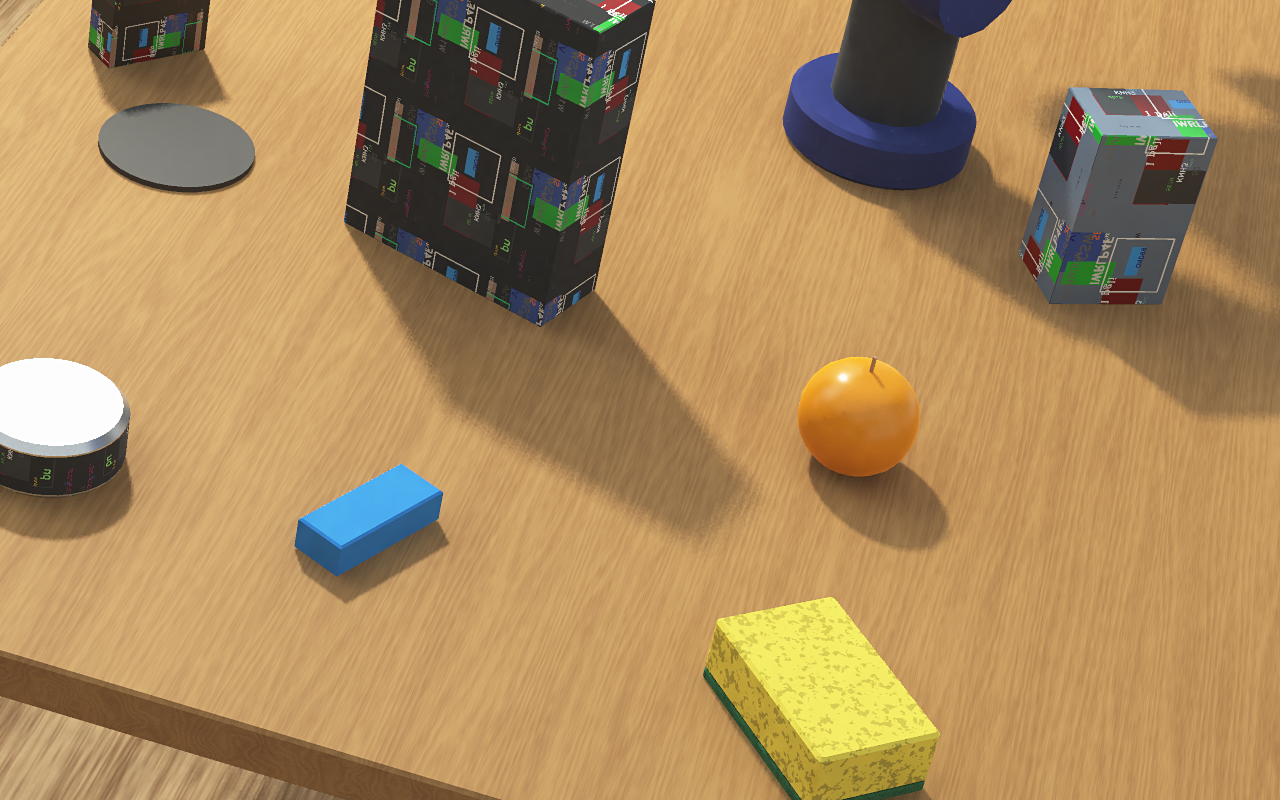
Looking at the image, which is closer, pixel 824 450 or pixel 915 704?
pixel 915 704

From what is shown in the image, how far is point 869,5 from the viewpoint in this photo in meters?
2.00

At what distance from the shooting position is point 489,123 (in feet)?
5.87

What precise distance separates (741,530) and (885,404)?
0.11 meters

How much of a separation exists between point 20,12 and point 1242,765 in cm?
211.2

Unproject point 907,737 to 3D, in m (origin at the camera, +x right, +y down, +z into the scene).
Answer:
(0.133, 0.168, 1.531)

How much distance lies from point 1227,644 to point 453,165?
527 millimetres

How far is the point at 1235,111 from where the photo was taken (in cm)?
221.8

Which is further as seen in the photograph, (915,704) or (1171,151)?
(1171,151)

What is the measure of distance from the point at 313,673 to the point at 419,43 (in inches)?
16.71

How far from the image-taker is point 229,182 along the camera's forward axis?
1.90 m

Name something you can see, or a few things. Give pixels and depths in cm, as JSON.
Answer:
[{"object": "coaster", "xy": [176, 147], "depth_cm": 191.3}, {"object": "box", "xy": [498, 140], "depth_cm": 179.0}]

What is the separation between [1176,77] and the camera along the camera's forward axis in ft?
7.36

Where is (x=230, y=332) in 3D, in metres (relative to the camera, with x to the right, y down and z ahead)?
(-0.236, -0.039, 1.772)

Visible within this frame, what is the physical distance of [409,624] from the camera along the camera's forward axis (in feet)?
5.22

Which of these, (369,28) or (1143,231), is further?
(369,28)

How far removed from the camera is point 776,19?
7.226ft

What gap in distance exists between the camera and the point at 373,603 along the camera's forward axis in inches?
63.02
